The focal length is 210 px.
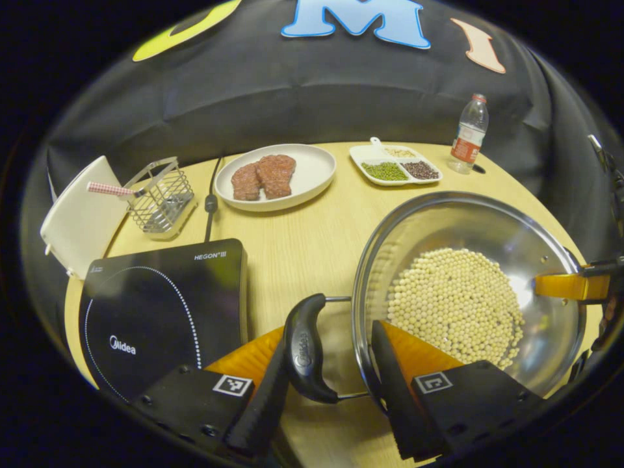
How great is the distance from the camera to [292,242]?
254mm

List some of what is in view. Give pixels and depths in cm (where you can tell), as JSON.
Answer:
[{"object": "shiny round steel pot", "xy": [466, 286], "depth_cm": 17.5}, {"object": "flat black glass induction cooktop", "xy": [163, 312]}]

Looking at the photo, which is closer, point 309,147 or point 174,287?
point 174,287

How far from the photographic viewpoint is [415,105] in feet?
1.198

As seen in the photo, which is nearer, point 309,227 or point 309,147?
point 309,227

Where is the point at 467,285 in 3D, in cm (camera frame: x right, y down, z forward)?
(17.0, 6.6, 17.6)

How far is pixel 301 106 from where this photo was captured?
378 mm

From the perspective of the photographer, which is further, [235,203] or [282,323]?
[235,203]

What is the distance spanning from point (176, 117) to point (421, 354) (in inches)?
23.52

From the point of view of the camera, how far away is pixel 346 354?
156 millimetres

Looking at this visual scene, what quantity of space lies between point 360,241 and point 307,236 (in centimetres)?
6.6

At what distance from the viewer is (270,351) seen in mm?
101

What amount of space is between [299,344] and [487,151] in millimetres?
787

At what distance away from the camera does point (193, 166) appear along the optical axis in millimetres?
449

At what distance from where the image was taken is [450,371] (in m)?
0.056

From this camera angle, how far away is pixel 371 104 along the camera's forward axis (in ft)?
1.227

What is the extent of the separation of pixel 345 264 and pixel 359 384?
5.72 inches

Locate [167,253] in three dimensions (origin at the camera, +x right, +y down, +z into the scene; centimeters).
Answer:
(-16.0, 2.4, 18.8)
